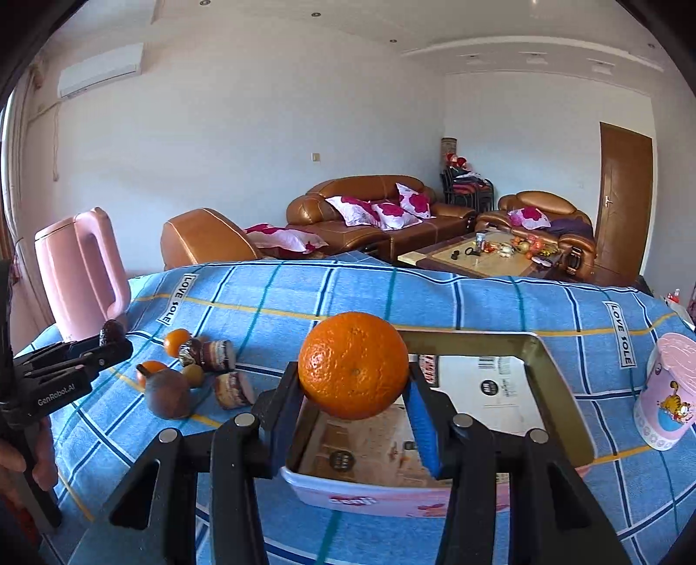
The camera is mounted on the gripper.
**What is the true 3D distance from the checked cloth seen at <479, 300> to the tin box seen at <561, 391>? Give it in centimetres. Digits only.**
15

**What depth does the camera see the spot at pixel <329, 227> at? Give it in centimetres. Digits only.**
214

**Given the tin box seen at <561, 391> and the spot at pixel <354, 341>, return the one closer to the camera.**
spot at pixel <354, 341>

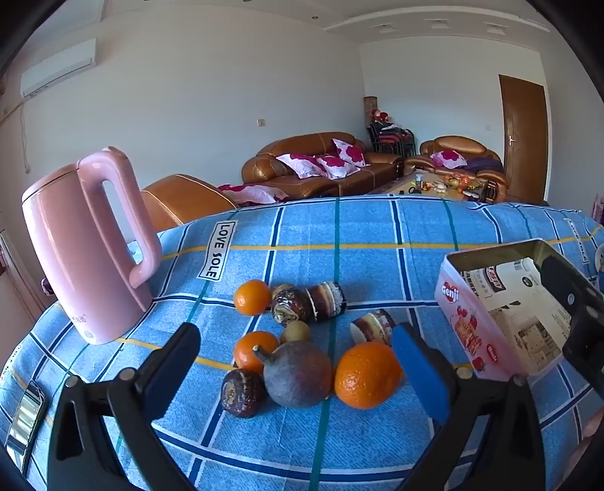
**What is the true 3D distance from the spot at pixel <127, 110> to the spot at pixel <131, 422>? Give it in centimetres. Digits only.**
237

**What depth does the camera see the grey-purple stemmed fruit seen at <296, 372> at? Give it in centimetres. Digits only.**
13

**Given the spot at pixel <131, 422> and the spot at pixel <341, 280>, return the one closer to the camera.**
spot at pixel <131, 422>

